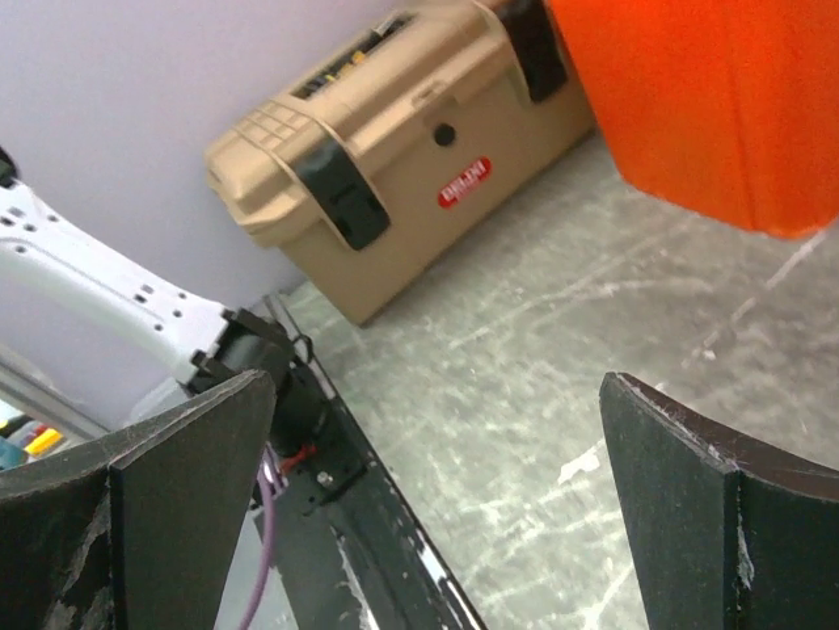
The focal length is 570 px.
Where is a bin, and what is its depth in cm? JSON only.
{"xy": [380, 156], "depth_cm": 55.7}
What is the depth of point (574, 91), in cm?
66.5
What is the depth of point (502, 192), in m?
0.688
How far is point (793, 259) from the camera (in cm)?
46.2
